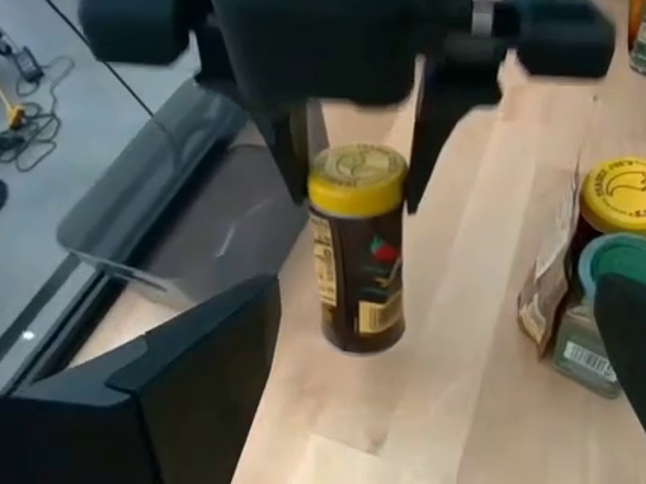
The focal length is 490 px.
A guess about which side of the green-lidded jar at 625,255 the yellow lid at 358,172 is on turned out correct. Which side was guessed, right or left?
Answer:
left
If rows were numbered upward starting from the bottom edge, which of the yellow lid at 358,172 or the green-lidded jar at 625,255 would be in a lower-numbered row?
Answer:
the green-lidded jar
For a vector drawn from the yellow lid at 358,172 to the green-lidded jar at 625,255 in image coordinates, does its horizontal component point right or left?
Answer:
right
